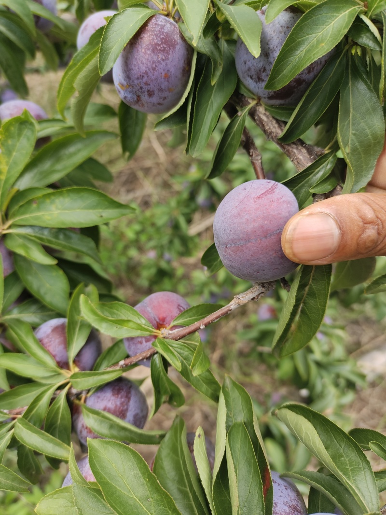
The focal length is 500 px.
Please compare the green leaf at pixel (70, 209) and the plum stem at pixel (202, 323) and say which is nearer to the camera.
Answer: the plum stem
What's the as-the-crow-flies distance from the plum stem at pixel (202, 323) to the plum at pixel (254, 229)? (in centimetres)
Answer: approx. 5.0 cm
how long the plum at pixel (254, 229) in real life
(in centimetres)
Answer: approx. 4.2 cm
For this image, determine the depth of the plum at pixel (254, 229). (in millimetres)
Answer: approx. 199 mm
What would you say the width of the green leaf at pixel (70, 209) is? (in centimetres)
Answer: approx. 2.0 cm
